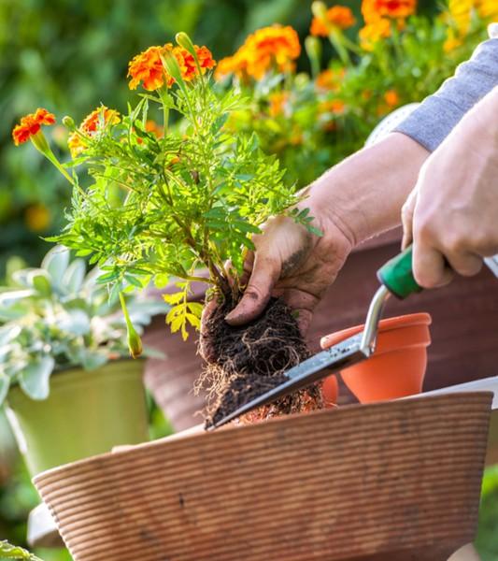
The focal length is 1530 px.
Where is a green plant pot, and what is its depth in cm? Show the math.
Pixel: (79, 414)
Opposite edges: (16, 438), (143, 390)
Size in pixels = √((143 - 16)² + (438 - 390)²) = 136 px
Actual size ≈ 16.9 cm
Depth = focal length · actual size / size in pixels = 1530 · 16.9 / 136 = 190.1 cm
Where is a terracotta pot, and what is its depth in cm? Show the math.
Pixel: (390, 359)
Opposite edges: (351, 391), (430, 323)
Size in pixels = √((430 - 351)² + (391 - 323)²) = 104 px
Actual size ≈ 9.2 cm
Depth = focal length · actual size / size in pixels = 1530 · 9.2 / 104 = 135.3 cm
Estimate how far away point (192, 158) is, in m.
1.271
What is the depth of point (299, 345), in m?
1.332
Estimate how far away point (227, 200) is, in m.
1.293
